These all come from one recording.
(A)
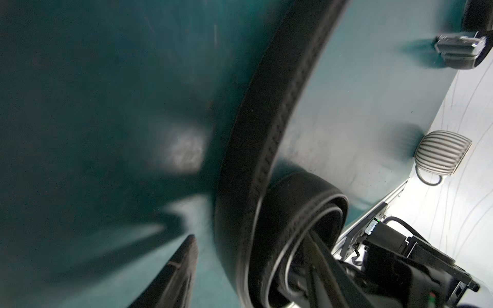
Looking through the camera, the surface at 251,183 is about 8.3 cm away.
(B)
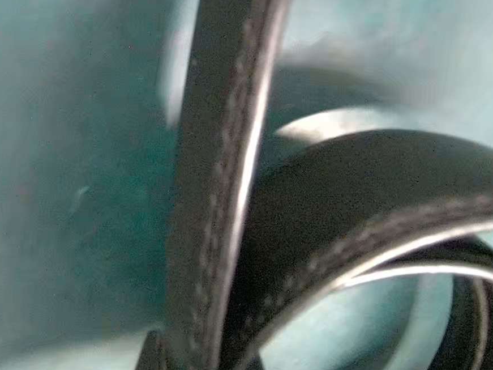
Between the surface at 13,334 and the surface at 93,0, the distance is 7.9 cm.
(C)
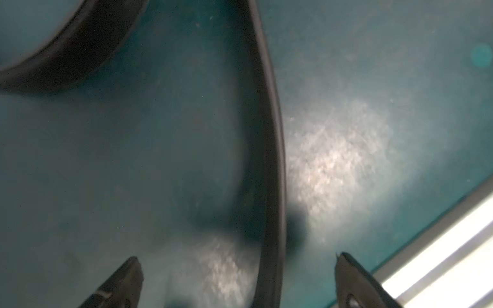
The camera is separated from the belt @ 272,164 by 11.1 cm.
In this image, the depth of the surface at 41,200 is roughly 11.6 cm.
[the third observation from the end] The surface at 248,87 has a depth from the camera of 8.9 cm.
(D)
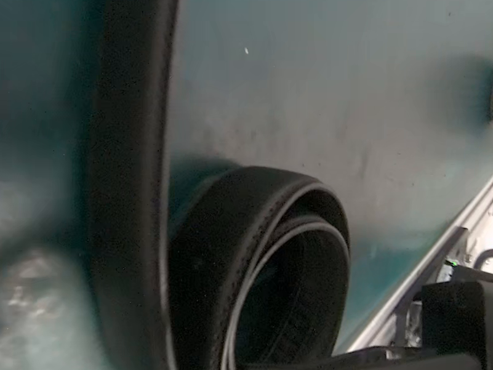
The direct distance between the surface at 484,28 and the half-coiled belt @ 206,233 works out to 43.6 cm.
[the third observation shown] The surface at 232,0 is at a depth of 11.2 cm.
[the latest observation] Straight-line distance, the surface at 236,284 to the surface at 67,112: 6.6 cm.
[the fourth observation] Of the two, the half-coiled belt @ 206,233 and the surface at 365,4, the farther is the surface at 365,4.
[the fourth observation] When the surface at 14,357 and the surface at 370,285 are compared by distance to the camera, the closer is the surface at 14,357.
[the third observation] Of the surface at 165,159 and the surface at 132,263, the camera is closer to the surface at 132,263.
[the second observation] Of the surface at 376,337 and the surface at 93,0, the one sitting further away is the surface at 376,337.
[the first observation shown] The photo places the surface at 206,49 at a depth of 7.1 cm.
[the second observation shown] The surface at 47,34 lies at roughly 7.0 cm from the camera.
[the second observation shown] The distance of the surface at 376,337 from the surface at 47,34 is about 12.7 cm.
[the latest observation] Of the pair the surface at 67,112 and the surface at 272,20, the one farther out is the surface at 272,20.
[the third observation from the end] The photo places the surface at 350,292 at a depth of 12.4 cm.
